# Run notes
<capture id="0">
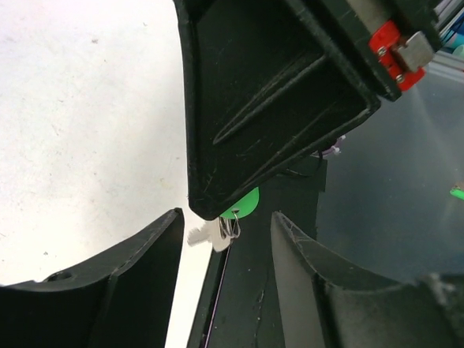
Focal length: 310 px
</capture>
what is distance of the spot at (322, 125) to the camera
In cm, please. Approx. 10.4 cm.
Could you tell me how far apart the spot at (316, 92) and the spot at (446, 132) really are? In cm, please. Approx. 67.5 cm.
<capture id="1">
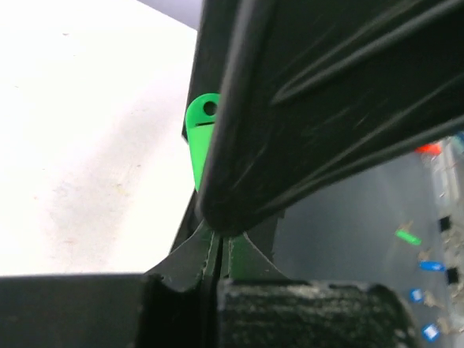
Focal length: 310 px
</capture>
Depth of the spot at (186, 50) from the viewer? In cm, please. Approx. 65.0 cm.
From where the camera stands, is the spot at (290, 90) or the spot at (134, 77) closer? The spot at (290, 90).
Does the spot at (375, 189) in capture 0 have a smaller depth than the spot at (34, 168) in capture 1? No.
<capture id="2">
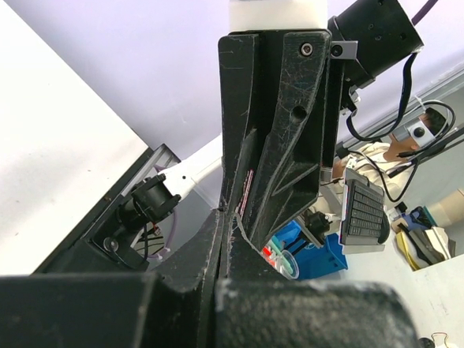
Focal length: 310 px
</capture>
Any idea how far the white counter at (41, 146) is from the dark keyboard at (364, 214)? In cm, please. Approx. 72.0 cm.
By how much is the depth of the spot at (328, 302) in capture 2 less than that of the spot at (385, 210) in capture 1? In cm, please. 59.8 cm.
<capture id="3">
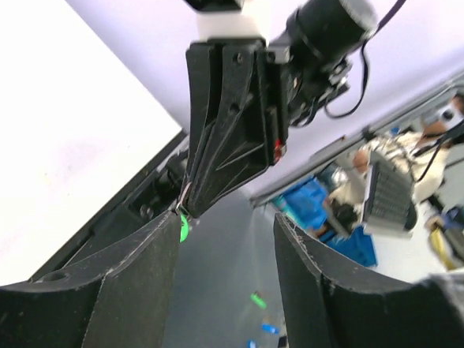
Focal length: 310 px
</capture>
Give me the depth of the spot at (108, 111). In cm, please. Approx. 71.6 cm.
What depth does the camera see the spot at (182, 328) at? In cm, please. Approx. 58.2 cm.
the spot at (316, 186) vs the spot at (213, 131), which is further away The spot at (316, 186).
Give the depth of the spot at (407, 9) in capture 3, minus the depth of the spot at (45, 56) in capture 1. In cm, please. 11.5 cm.
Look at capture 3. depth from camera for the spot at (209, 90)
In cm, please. Approx. 22.1 cm.
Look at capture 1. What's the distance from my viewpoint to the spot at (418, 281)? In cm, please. Approx. 56.6 cm.
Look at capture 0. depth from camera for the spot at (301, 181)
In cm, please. Approx. 52.8 cm.
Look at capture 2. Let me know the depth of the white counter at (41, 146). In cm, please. Approx. 58.7 cm.
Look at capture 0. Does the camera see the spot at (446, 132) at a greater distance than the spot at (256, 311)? Yes.
